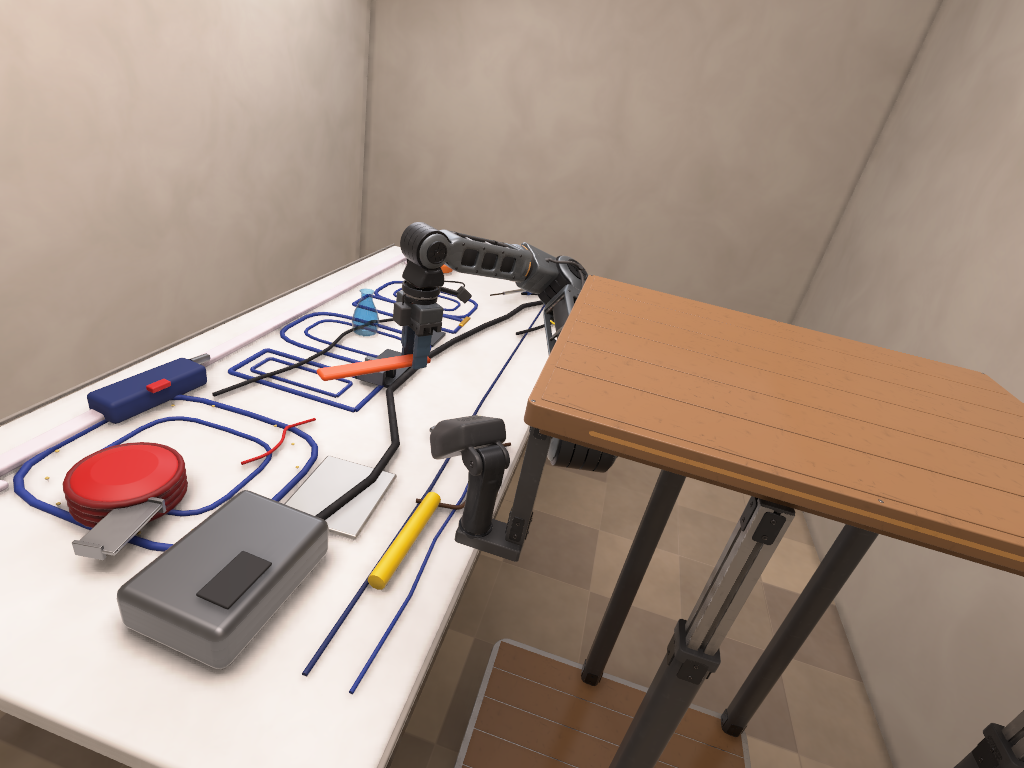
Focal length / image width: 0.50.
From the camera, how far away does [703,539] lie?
2.404 m

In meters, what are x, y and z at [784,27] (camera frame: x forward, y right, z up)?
(3.004, 1.536, 2.010)

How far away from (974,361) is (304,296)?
2420 millimetres

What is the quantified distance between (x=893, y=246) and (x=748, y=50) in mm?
1449

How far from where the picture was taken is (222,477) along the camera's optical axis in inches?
46.28

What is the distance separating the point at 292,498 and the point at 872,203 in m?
3.293

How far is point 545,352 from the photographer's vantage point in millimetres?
2063

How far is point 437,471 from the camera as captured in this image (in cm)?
132.6

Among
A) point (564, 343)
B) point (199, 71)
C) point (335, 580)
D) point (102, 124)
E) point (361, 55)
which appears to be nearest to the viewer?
point (564, 343)

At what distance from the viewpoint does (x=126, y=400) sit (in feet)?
4.135

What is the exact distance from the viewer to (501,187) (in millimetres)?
3767

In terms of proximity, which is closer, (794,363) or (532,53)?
(794,363)

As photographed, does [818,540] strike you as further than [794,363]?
Yes

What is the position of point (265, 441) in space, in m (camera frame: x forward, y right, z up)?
(1.307, -0.605, -0.141)

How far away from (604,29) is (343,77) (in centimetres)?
165.8

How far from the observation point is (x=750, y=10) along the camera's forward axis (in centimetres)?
300.9

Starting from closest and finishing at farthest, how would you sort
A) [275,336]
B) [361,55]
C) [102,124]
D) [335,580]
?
[335,580] → [275,336] → [102,124] → [361,55]

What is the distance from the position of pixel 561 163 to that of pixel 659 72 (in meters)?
0.781

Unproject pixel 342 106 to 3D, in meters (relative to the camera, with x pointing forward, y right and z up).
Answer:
(3.486, -1.109, 1.816)

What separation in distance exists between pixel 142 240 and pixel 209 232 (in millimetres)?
393

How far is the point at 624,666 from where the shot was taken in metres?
1.780

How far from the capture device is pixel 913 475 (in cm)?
60.3

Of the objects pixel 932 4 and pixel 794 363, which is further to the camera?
pixel 932 4
